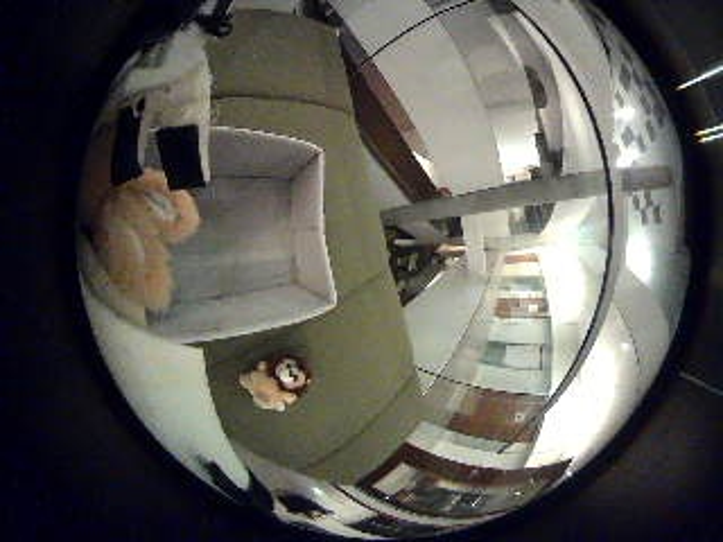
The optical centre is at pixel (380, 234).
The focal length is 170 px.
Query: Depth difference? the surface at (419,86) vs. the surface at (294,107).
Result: About 2.29 meters.
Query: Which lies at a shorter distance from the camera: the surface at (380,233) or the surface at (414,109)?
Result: The surface at (380,233).
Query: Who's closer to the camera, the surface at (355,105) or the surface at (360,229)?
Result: The surface at (360,229).
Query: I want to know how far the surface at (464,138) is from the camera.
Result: About 3.29 meters.
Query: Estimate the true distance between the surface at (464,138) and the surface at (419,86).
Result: About 1.48 meters.
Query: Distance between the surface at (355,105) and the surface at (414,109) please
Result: About 1.99 meters.
